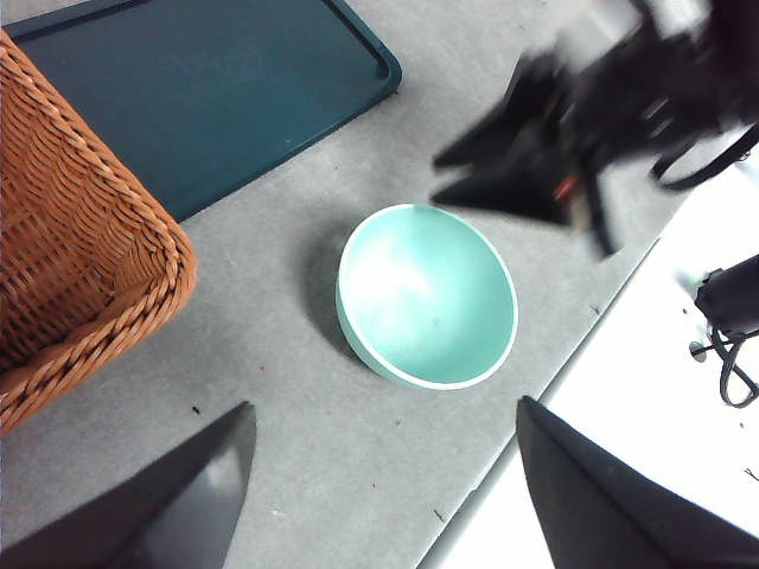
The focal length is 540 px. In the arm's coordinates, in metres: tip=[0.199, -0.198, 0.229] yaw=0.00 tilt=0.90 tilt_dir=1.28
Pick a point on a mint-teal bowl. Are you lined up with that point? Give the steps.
Mint-teal bowl: pixel (425, 287)
Going straight down, the gripper lands at: (266, 508)
Offset right in the image ≈ 0.099 m
Offset up in the image ≈ 0.152 m
Image right, in the arm's axes = (cos(yaw), sin(yaw)) = (cos(0.00), sin(0.00)) = (1.000, 0.000)
Image up, in the arm's axes = (-sin(yaw), cos(yaw)) = (0.000, 1.000)
Move = offset right × image right + offset up × image up = 0.099 × (1.000, 0.000) + 0.152 × (0.000, 1.000) = (0.099, 0.152) m
Goal = tip + move = (0.199, -0.198) + (0.099, 0.152) = (0.298, -0.046) m
Distance to move = √(0.099² + 0.152²) = 0.181 m
Lined up (within 0.02 m)? 0.181 ≥ 0.02, so no
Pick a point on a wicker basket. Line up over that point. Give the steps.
Wicker basket: pixel (99, 263)
Going straight down, the gripper lands at: (266, 508)
Offset right in the image ≈ -0.106 m
Offset up in the image ≈ 0.119 m
Image right, in the arm's axes = (cos(yaw), sin(yaw)) = (cos(0.00), sin(0.00)) = (1.000, 0.000)
Image up, in the arm's axes = (-sin(yaw), cos(yaw)) = (0.000, 1.000)
Move = offset right × image right + offset up × image up = -0.106 × (1.000, 0.000) + 0.119 × (0.000, 1.000) = (-0.106, 0.119) m
Goal = tip + move = (0.199, -0.198) + (-0.106, 0.119) = (0.093, -0.079) m
Distance to move = √((-0.106)² + 0.119²) = 0.159 m
Lined up before moving (within 0.02 m)? 0.159 ≥ 0.02, so no
